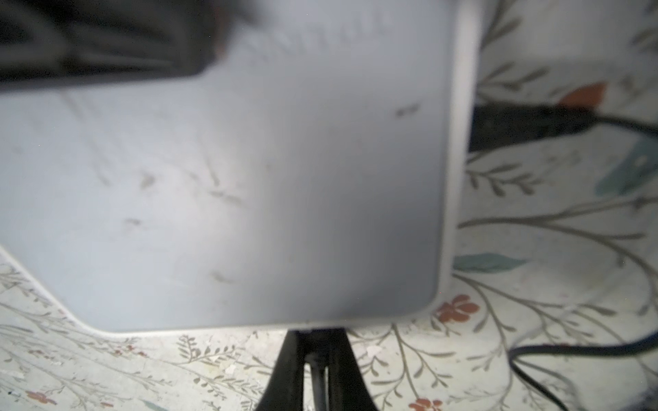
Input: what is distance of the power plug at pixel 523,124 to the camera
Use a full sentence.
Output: From the viewpoint of this photo, the power plug at pixel 523,124 is 54 millimetres away.
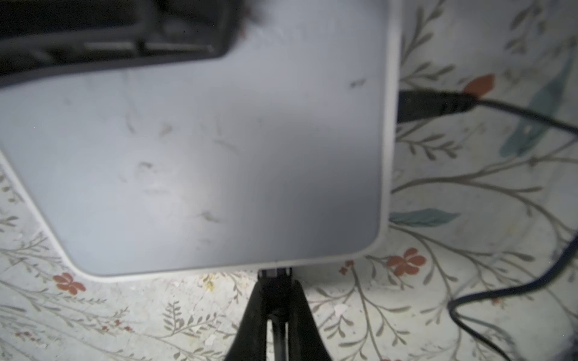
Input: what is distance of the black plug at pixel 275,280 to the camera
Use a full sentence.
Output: From the viewpoint of this photo, the black plug at pixel 275,280 is 83 millimetres away.
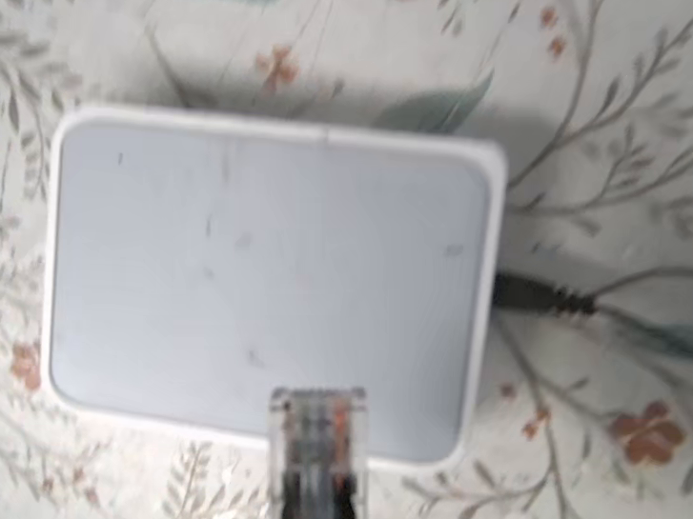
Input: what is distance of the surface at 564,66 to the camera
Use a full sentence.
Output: From the viewpoint of this photo, the surface at 564,66 is 156 millimetres away.
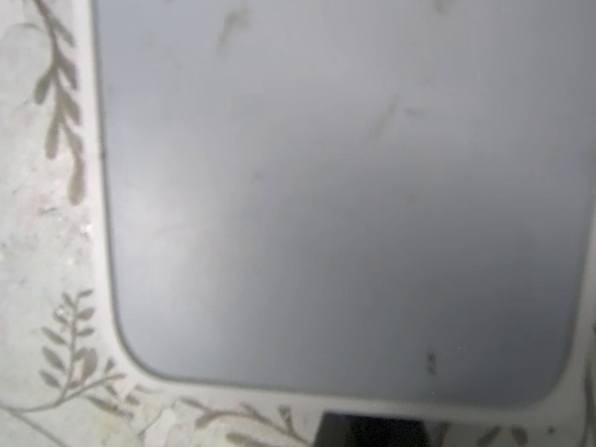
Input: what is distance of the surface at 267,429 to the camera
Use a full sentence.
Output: From the viewpoint of this photo, the surface at 267,429 is 107 millimetres away.
